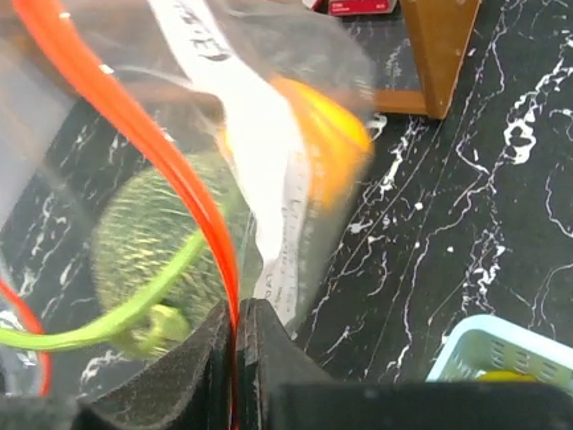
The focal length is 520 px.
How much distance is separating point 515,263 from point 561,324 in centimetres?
5.5

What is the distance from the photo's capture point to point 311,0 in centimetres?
59.0

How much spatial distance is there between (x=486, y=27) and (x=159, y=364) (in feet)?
1.678

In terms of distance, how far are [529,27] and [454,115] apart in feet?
0.360

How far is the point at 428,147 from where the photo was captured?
1.548 feet

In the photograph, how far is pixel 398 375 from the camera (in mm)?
390

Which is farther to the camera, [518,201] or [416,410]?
[518,201]

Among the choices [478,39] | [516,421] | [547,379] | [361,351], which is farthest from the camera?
[478,39]

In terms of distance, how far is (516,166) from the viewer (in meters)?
0.433

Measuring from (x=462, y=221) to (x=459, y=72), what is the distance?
15.5 centimetres

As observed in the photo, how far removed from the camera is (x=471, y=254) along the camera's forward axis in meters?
0.412

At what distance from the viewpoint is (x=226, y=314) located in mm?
126

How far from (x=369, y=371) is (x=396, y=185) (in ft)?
0.539

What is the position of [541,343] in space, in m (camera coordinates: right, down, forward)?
(0.141, 0.071, 0.288)

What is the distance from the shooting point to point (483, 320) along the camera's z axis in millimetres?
304

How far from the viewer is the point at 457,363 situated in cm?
32.0

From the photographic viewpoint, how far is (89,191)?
0.602m

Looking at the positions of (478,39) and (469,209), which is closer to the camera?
(469,209)

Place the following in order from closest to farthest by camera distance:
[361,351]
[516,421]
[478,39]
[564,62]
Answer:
1. [516,421]
2. [361,351]
3. [564,62]
4. [478,39]

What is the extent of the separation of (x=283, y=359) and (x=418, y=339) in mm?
327

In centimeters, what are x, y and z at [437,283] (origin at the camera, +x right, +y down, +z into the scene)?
(11.9, 5.5, 41.1)

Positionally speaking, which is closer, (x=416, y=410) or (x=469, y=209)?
(x=416, y=410)

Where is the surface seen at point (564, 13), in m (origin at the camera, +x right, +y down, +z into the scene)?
(0.248, -0.179, 0.484)
